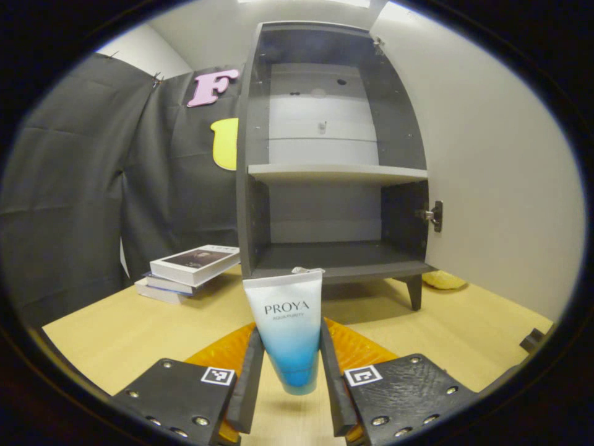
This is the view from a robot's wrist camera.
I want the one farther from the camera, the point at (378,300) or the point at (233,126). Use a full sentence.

Of the point at (378,300) and the point at (233,126), the camera is farther from the point at (233,126).

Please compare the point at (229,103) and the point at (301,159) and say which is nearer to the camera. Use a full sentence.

Between the point at (229,103) and the point at (301,159), the one closer to the camera is the point at (301,159).

